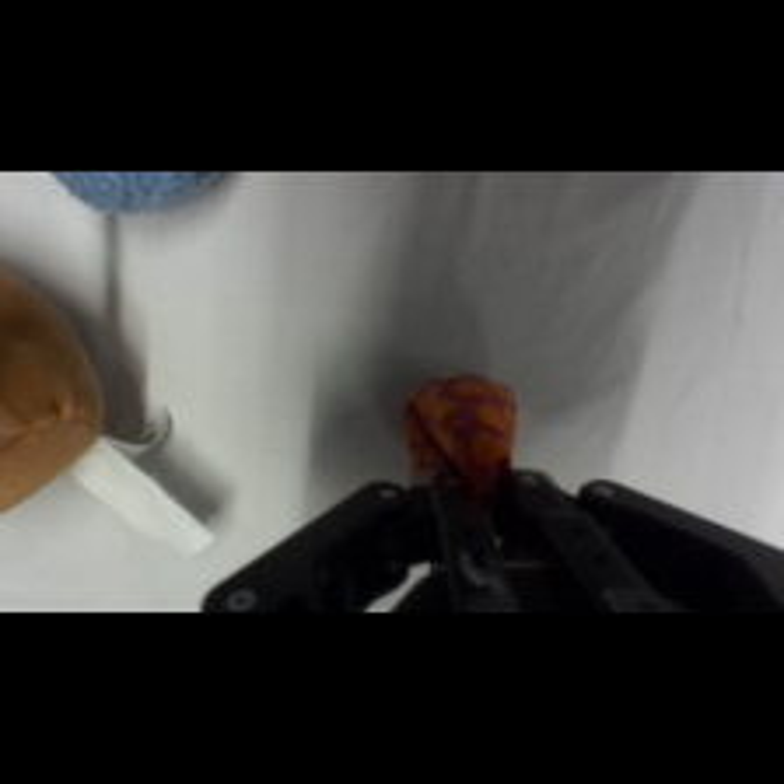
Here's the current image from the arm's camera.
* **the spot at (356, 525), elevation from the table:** 8.8 cm.
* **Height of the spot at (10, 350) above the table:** 5.0 cm.
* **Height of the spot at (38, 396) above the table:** 4.9 cm.
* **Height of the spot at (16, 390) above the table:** 5.4 cm.
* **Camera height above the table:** 17.5 cm.
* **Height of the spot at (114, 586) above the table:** 0.0 cm.
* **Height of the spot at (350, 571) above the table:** 9.2 cm.
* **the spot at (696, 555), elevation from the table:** 9.7 cm.
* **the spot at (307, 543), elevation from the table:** 9.4 cm.
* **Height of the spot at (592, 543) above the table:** 10.3 cm.
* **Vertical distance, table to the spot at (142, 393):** 0.0 cm.
